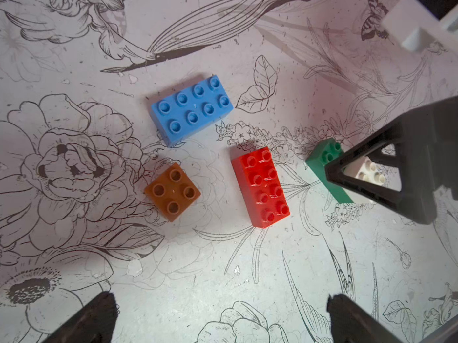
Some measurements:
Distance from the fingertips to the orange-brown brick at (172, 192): 9.5 cm.
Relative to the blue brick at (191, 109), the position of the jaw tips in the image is lower.
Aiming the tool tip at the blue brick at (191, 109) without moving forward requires 2.7 cm left and 5.6 cm up.
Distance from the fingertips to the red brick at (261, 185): 11.9 cm.
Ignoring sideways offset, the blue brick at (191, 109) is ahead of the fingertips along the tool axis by 12.5 cm.
